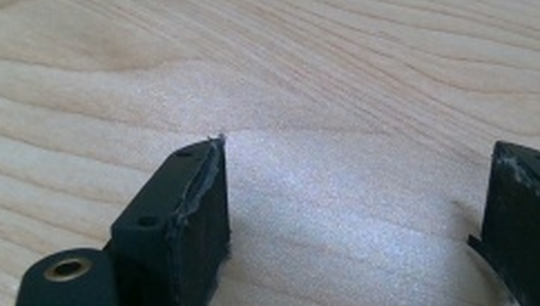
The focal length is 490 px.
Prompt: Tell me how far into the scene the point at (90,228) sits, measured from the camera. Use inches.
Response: 4.4 in

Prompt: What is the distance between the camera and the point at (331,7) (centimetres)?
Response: 14.1 cm

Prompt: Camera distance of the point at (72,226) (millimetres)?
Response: 113 mm

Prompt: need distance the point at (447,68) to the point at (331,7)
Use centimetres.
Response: 3.8 cm

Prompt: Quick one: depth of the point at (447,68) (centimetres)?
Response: 12.7 cm

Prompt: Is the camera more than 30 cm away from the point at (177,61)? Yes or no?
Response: no

